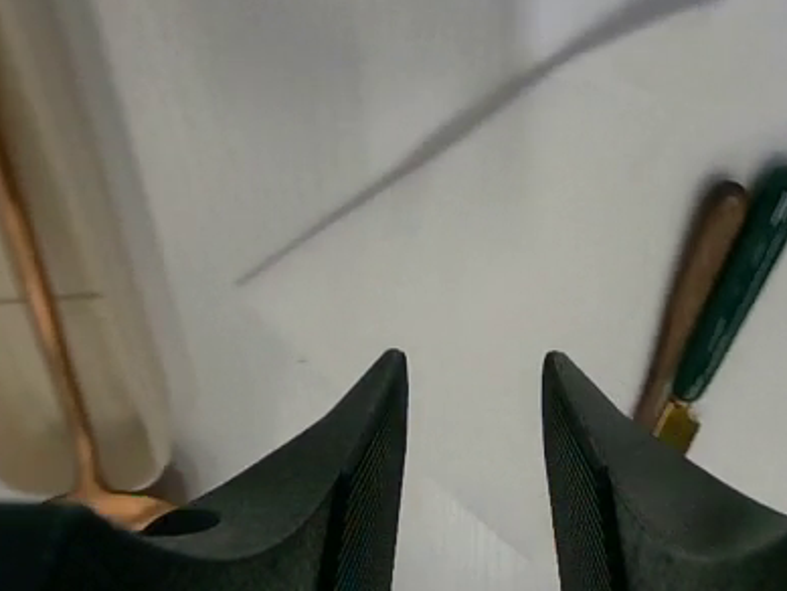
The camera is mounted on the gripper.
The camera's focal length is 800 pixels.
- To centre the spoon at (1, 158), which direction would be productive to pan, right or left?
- Left.
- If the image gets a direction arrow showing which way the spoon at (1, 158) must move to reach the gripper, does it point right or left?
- Right.
